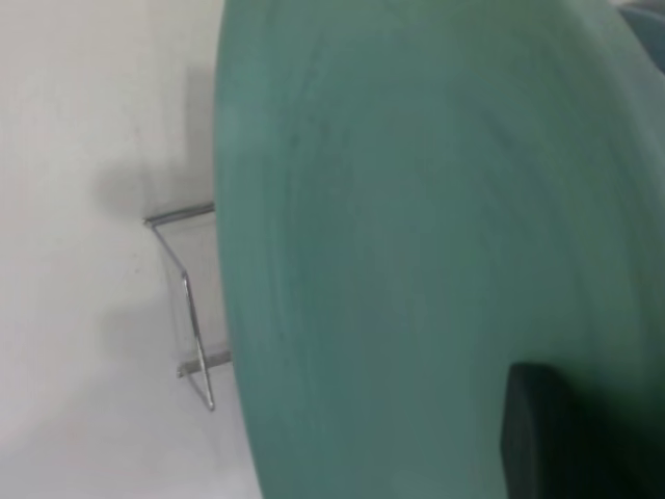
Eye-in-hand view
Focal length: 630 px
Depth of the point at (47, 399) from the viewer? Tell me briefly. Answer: About 0.334 m.
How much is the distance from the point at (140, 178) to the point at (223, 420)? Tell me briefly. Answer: About 0.145 m, straight-line.
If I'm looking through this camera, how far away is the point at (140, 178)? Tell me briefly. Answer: Looks like 0.337 m.
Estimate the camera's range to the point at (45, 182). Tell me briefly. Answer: I'd say 0.322 m.
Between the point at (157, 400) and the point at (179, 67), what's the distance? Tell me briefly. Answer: I get 0.182 m.
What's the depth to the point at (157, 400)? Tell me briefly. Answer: Roughly 0.353 m from the viewpoint.
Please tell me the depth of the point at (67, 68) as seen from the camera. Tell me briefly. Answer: About 0.320 m.
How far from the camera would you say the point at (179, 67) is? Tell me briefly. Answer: I'd say 0.338 m.
